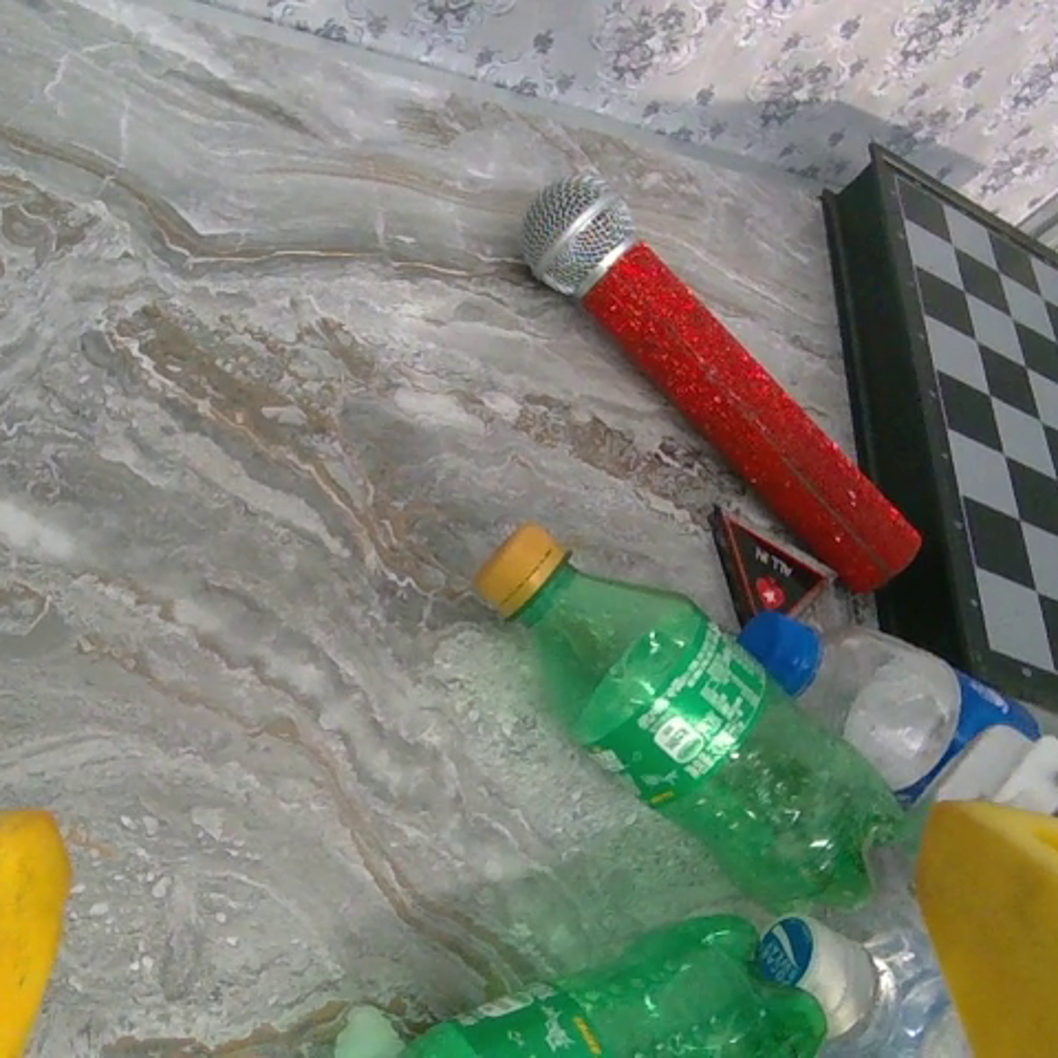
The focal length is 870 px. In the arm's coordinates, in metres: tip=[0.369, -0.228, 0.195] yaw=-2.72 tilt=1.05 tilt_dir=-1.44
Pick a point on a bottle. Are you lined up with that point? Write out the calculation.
Bottle: at (653, 688)
Spot straight below the gripper: (195, 962)
Gap right in the image ≈ 0.112 m
Gap up in the image ≈ 0.075 m
Image right, in the arm's axes = (cos(yaw), sin(yaw)) = (cos(-2.72), sin(-2.72)) = (-0.912, -0.409)
Image up, in the arm's axes = (-sin(yaw), cos(yaw)) = (0.409, -0.912)
Move = gap right × image right + gap up × image up = 0.112 × (-0.912, -0.409) + 0.075 × (0.409, -0.912) = (-0.071, -0.114) m
New position = tip + move = (0.369, -0.228) + (-0.071, -0.114) = (0.298, -0.342) m
Length of the move = √((-0.071)² + (-0.114)²) = 0.134 m
Lined up (within 0.02 m)? 0.134 ≥ 0.02, so no
